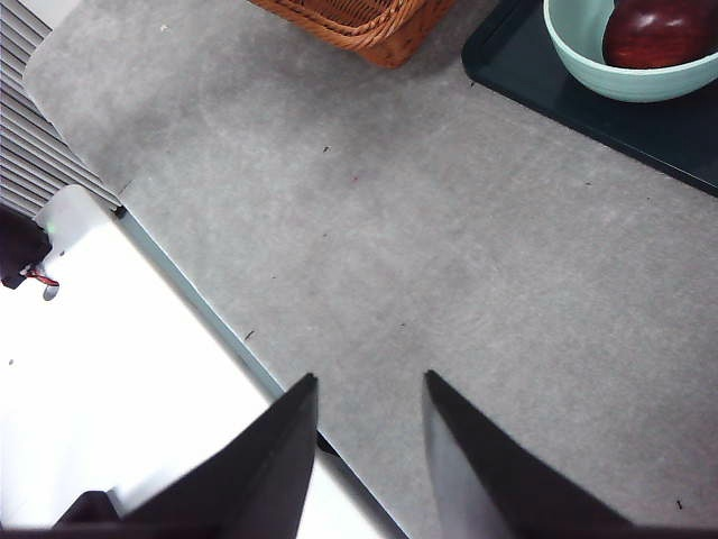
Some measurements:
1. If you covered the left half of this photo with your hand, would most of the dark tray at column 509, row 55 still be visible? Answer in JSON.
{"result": "yes"}
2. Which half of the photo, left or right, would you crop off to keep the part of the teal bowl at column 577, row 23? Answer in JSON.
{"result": "left"}
